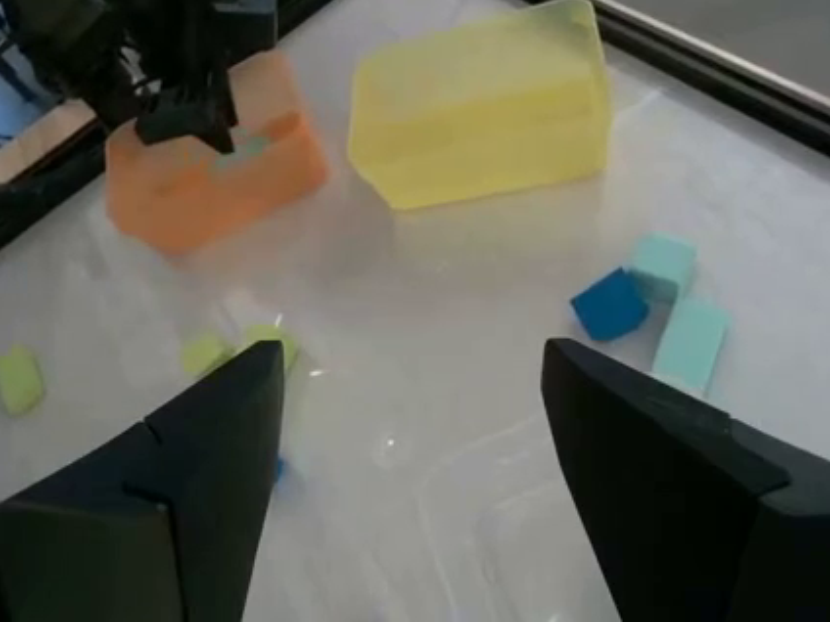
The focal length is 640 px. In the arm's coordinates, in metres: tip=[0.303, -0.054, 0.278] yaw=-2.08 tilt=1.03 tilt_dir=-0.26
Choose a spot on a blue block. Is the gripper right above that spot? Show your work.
Blue block: at (609, 308)
Spot straight below the gripper: (603, 605)
Error right in the picture ~ 0.038 m
Error up in the picture ~ 0.156 m
Picture right, in the arm's axes = (cos(yaw), sin(yaw)) = (cos(-2.08), sin(-2.08)) = (-0.487, -0.873)
Picture up, in the arm's axes = (-sin(yaw), cos(yaw)) = (0.873, -0.487)
Move = error right * picture right + error up * picture up = 0.038 * (-0.487, -0.873) + 0.156 * (0.873, -0.487) = (0.118, -0.109) m
Goal = tip + move = (0.303, -0.054) + (0.118, -0.109) = (0.421, -0.163) m
Length of the move = sqrt(0.118**2 + (-0.109)**2) = 0.161 m
Lined up (within 0.02 m)? 0.161 >= 0.02, so no
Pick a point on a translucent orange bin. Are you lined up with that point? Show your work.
Translucent orange bin: at (186, 192)
Spot straight below the gripper: (603, 605)
Error right in the picture ~ -0.252 m
Error up in the picture ~ 0.299 m
Picture right, in the arm's axes = (cos(yaw), sin(yaw)) = (cos(-2.08), sin(-2.08)) = (-0.487, -0.873)
Picture up, in the arm's axes = (-sin(yaw), cos(yaw)) = (0.873, -0.487)
Move = error right * picture right + error up * picture up = -0.252 * (-0.487, -0.873) + 0.299 * (0.873, -0.487) = (0.384, 0.074) m
Goal = tip + move = (0.303, -0.054) + (0.384, 0.074) = (0.687, 0.020) m
Length of the move = sqrt(0.384**2 + 0.074**2) = 0.391 m
Lined up (within 0.02 m)? 0.391 >= 0.02, so no
